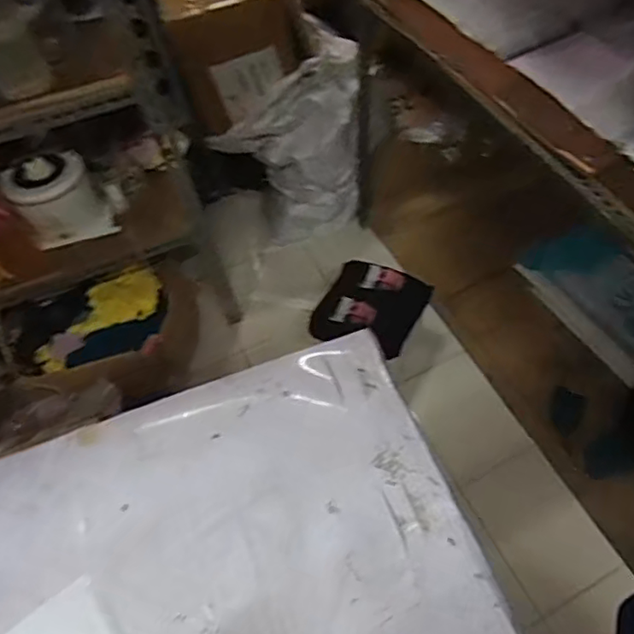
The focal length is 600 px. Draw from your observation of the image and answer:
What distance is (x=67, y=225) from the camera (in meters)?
1.382

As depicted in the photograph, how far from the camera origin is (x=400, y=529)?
0.516m

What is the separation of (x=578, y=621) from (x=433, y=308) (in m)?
0.789

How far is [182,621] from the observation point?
0.498 m

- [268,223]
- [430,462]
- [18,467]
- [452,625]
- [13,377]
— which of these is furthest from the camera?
[268,223]

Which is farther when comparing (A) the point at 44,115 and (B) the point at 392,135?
(B) the point at 392,135

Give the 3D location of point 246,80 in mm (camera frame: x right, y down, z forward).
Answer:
(-165, -567, 1440)

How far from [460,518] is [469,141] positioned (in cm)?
143.8

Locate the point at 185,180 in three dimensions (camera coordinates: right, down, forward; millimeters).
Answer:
(-289, -306, 1364)

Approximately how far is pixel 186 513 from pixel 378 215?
1588 millimetres

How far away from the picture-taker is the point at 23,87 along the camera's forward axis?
1.072 m

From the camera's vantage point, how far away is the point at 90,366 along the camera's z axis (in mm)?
1436

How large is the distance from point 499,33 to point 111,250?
986mm

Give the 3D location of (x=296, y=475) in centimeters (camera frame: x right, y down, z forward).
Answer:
(-1.7, 14.8, 56.4)

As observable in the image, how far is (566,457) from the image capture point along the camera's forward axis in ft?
4.390

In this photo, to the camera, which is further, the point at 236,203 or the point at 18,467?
the point at 236,203

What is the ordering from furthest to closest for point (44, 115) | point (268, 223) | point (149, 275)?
point (268, 223), point (149, 275), point (44, 115)

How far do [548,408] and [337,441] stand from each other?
38.21 inches

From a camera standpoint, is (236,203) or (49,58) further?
(236,203)

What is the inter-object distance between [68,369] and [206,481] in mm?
984

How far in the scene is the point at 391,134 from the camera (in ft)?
5.677

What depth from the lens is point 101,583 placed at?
52.3cm

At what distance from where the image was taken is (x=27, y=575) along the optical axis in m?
0.540
